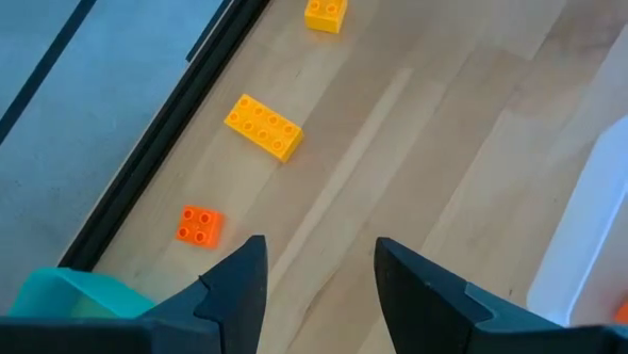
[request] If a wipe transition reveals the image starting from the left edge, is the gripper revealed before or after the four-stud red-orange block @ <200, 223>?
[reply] after
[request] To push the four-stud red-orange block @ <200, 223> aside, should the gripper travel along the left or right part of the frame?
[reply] left
